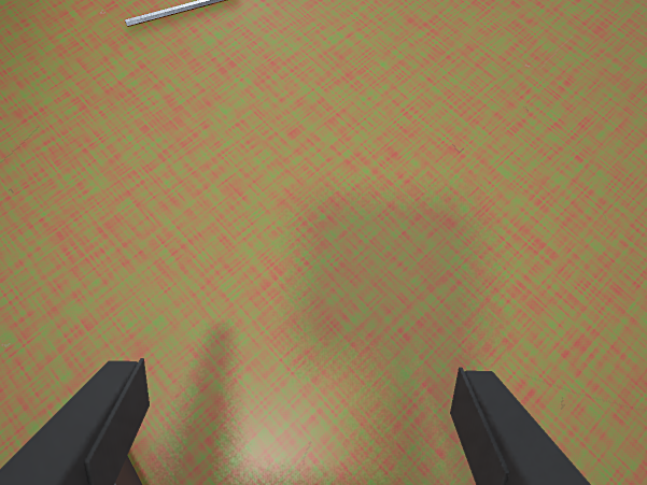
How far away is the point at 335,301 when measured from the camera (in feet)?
0.569

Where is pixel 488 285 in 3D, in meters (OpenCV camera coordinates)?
(0.062, 0.016, 0.178)

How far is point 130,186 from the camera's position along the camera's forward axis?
0.185 metres

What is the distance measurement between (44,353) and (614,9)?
0.288 metres

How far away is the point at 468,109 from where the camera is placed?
0.664 feet

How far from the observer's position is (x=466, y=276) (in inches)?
7.02

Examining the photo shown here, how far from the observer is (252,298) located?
0.173 m

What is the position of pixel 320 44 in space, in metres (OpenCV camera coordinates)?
(-0.001, -0.090, 0.211)

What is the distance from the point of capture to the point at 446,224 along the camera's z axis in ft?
0.607

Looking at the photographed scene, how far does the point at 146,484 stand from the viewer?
0.152 m

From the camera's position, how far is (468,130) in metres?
0.199

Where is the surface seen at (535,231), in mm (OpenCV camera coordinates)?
(84, -4, 185)

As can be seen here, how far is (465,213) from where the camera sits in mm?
187
